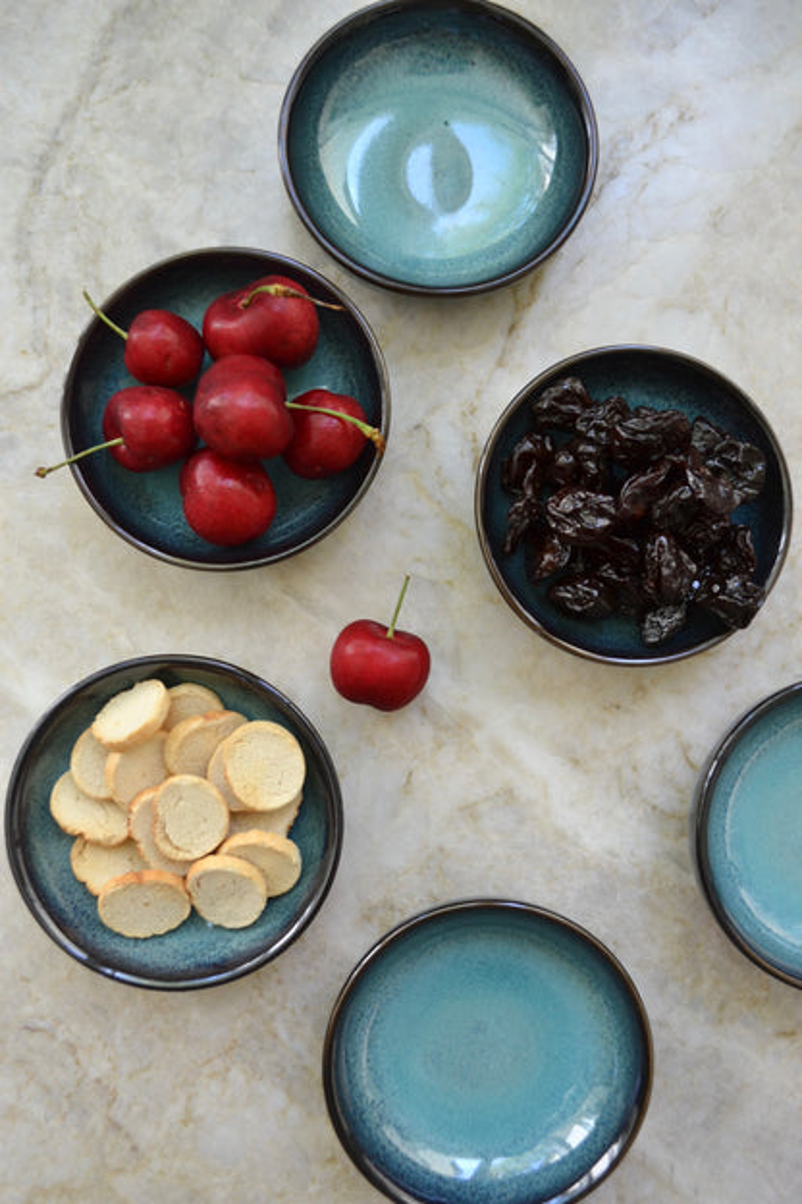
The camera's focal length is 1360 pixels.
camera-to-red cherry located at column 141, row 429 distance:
37.3 cm
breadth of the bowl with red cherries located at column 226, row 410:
9.0 cm
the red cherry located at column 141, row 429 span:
4.6 cm
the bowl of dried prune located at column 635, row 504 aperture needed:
9.2 cm
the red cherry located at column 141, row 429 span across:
2.4 cm
